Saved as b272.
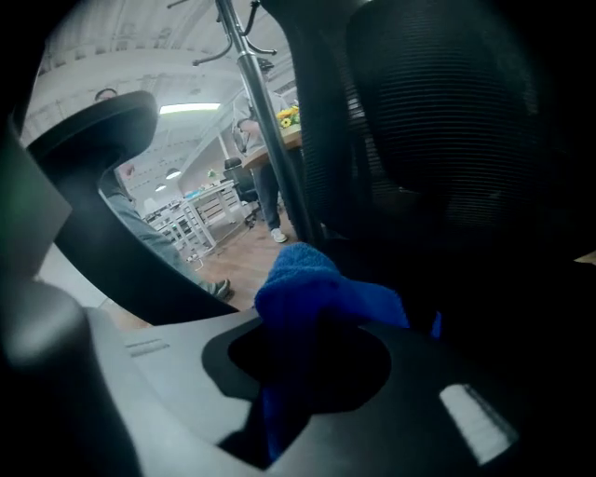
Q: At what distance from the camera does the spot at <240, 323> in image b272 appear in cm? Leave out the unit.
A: 7
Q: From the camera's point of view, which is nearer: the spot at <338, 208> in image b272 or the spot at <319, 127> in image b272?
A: spot at <319, 127> in image b272
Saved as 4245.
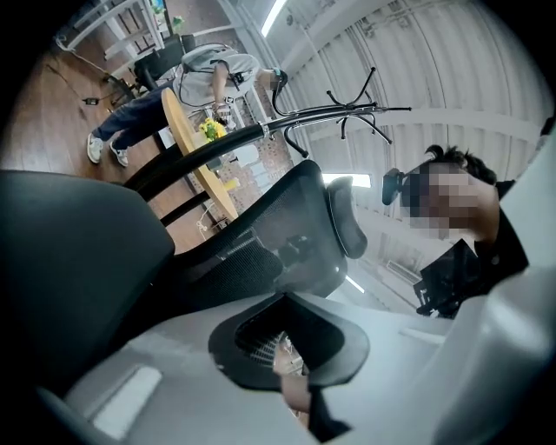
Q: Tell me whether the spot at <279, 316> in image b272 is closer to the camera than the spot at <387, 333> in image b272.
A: no
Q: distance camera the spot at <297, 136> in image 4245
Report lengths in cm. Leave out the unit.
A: 236
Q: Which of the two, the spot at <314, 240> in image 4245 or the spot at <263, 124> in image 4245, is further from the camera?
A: spot at <314, 240> in image 4245
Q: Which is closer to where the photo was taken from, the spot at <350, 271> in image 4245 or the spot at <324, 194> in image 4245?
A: spot at <324, 194> in image 4245
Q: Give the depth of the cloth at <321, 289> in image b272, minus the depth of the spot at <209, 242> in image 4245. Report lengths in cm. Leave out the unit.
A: -15
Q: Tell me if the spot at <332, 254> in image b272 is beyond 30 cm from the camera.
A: no
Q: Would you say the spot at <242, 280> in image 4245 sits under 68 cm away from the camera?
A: yes
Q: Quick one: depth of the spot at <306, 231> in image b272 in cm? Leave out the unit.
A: 41
